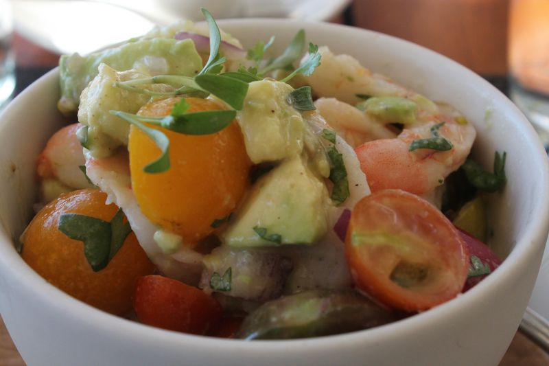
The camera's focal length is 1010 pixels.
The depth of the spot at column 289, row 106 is 21 cm.
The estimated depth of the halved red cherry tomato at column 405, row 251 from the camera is 19 cm.
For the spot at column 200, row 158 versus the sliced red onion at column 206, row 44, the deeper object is the sliced red onion at column 206, row 44.
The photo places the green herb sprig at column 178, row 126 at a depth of 18 cm.
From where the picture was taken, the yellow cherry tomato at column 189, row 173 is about 19 cm away.
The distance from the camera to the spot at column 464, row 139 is 24 cm.
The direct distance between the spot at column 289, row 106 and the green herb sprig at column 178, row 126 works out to 3 cm.
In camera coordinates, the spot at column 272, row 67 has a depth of 26 cm.
